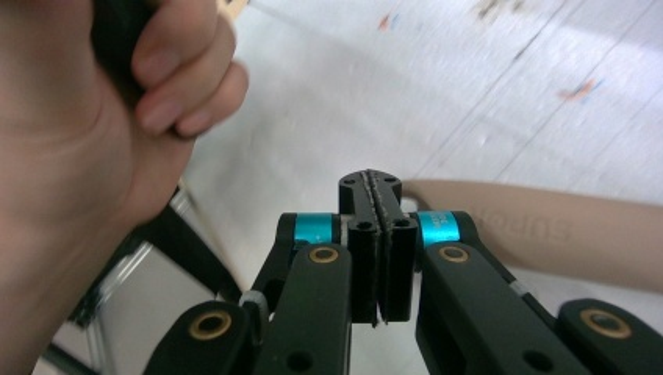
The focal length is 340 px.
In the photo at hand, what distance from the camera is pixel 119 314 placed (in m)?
1.198

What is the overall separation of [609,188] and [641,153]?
0.014 m

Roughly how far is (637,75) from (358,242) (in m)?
0.111

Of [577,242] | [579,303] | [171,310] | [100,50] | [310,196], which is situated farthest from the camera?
[171,310]

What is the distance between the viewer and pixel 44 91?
0.100 meters

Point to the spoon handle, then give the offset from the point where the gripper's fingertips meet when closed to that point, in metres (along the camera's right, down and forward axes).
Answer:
(548, 235), offset (0.060, 0.009, -0.006)

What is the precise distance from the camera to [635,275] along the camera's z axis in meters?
0.094

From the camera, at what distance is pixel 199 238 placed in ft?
0.634

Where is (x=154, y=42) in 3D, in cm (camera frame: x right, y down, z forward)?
(-6.7, -5.4, 12.7)

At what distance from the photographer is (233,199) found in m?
0.189

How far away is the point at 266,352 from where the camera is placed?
48 mm

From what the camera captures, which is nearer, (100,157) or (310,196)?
(100,157)

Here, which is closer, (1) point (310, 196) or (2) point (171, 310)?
(1) point (310, 196)

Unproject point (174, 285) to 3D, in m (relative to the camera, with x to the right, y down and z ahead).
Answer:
(-0.515, 0.323, 1.106)

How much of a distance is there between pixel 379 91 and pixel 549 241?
97 millimetres

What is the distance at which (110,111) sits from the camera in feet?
0.409

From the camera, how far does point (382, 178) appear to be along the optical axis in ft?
0.350

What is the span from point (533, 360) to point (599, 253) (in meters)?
0.073
